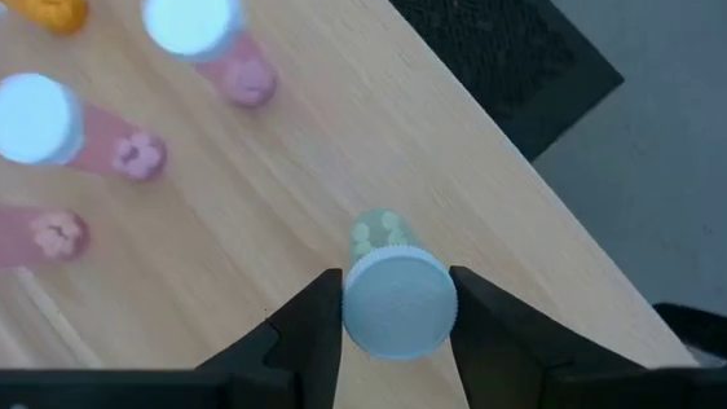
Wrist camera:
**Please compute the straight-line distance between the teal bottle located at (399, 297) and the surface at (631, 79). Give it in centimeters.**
137.6 centimeters.

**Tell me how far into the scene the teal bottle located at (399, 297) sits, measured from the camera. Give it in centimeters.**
9.3 centimeters.

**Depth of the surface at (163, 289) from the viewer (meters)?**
0.177 meters.

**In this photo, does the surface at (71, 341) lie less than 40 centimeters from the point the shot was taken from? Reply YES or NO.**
YES.

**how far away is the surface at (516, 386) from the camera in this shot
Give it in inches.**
2.6 inches.

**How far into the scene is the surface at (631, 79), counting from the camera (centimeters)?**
119.0 centimeters.

